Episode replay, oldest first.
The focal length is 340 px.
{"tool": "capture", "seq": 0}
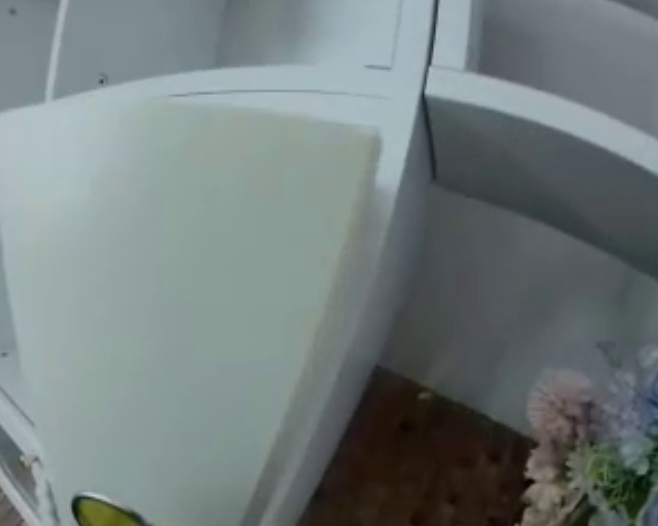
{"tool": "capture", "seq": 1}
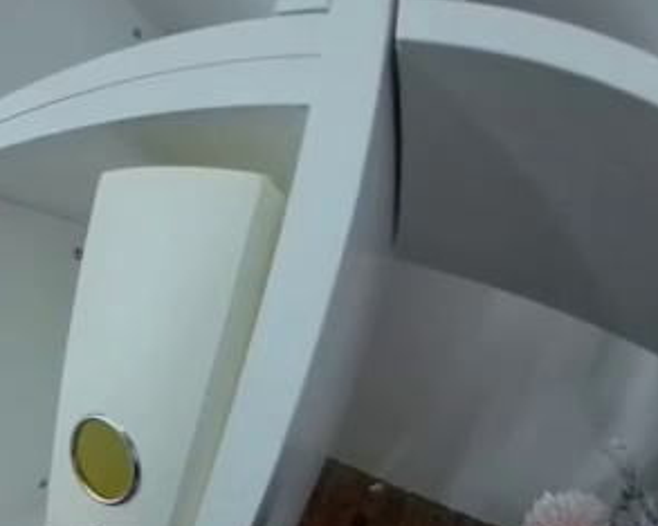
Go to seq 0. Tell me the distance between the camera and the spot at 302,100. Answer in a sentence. Relative to the camera, the spot at 302,100 sits at a depth of 19.0 centimetres.
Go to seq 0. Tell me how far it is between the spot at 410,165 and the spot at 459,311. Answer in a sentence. The Euclidean distance from the spot at 410,165 to the spot at 459,311 measures 62.6 centimetres.
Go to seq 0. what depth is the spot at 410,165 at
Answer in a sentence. The estimated depth of the spot at 410,165 from the camera is 19.2 centimetres.
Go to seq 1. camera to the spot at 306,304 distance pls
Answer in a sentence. Looking through the camera, the spot at 306,304 is about 7.5 centimetres away.
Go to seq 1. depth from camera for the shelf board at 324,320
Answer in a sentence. The distance from the camera to the shelf board at 324,320 is 7.6 centimetres.
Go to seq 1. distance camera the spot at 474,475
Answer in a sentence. The distance between the camera and the spot at 474,475 comes out to 64.9 centimetres.
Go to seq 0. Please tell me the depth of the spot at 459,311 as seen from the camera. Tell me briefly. The depth of the spot at 459,311 is 75.6 centimetres.
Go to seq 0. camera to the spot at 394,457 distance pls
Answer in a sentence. As far as I can tell, the spot at 394,457 is 74.9 centimetres from the camera.
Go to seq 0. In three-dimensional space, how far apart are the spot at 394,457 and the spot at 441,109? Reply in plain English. Straight-line distance, the spot at 394,457 to the spot at 441,109: 77.3 centimetres.
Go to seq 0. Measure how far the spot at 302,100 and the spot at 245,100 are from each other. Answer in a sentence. Measured point to point, the spot at 302,100 and the spot at 245,100 are 3.5 centimetres apart.
